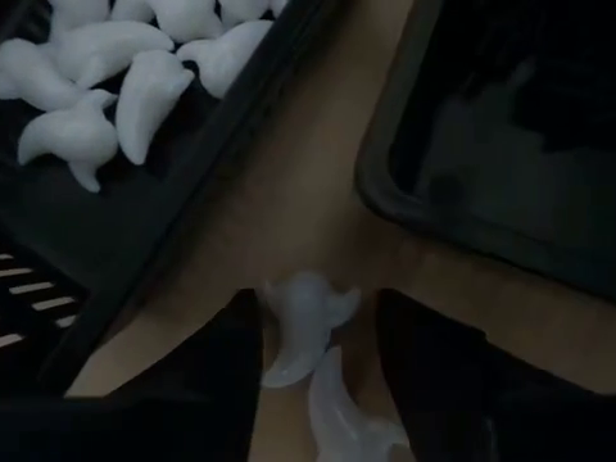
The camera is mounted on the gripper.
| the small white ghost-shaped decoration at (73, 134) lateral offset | 2.4 in left |
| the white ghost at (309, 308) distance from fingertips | 0.5 in |
